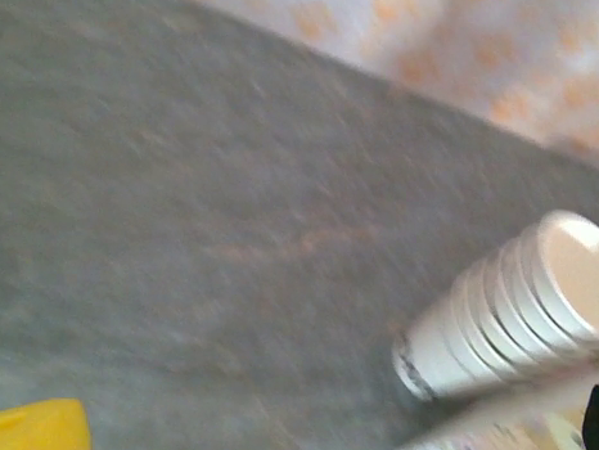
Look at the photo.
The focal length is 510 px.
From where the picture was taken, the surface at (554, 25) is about 56.8cm away.
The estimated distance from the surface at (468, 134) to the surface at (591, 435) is 62.1cm.
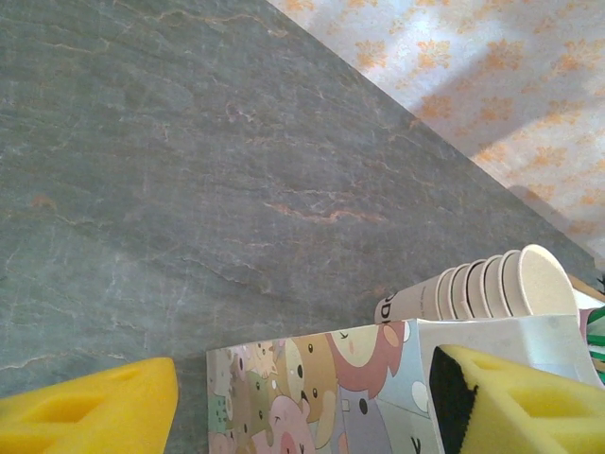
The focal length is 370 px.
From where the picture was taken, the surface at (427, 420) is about 12.4cm away.
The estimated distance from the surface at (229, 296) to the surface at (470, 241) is 42.9cm.
